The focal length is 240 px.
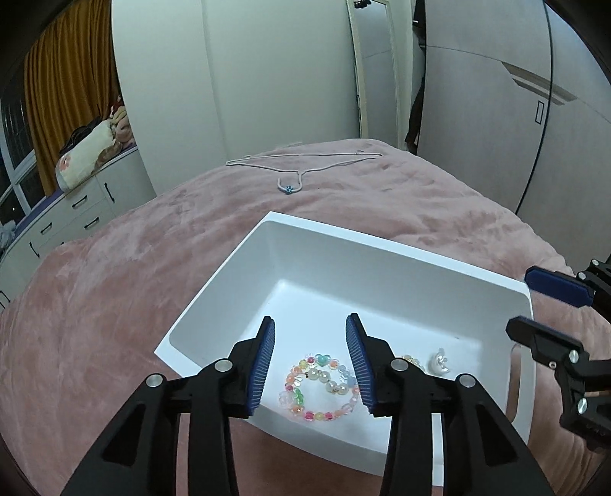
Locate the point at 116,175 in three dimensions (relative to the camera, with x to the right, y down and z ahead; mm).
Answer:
(-1064, -488, 911)

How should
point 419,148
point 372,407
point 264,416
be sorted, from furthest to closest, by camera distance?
point 419,148 → point 264,416 → point 372,407

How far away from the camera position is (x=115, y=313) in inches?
10.04

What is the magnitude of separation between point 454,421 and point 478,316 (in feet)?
0.616

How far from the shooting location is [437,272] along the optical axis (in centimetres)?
18.5

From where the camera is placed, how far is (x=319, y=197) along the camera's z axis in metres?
0.395

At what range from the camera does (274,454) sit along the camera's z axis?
16.0 cm

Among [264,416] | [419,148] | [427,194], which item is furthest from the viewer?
[419,148]

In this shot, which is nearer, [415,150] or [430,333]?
[430,333]

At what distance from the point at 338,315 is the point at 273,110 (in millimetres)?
1094

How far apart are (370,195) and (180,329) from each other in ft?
1.201

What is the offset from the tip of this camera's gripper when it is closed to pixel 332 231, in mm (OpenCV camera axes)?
(24, -64, 88)

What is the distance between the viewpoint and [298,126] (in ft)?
3.619

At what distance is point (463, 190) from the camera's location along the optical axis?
15.67 inches

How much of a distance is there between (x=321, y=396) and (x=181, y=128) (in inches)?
41.49

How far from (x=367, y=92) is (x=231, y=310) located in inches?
58.00

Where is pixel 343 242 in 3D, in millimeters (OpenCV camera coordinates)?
(33, -19, 214)

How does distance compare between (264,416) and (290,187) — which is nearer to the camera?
(264,416)

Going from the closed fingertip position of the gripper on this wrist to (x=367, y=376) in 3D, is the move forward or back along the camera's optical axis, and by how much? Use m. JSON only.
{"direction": "back", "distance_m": 0.053}

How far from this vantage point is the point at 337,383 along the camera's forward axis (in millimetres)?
211

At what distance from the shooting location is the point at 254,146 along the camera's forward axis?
41.40 inches

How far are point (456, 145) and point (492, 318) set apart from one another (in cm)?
155.4

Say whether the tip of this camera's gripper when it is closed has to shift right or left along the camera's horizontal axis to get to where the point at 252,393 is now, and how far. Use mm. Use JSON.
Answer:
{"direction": "left", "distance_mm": 19}

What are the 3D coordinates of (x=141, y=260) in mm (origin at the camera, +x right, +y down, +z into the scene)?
(-284, -5, 328)

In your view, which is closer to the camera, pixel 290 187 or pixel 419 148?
pixel 290 187

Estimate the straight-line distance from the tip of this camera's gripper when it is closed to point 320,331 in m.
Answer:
0.131

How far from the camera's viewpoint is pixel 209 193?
445 mm
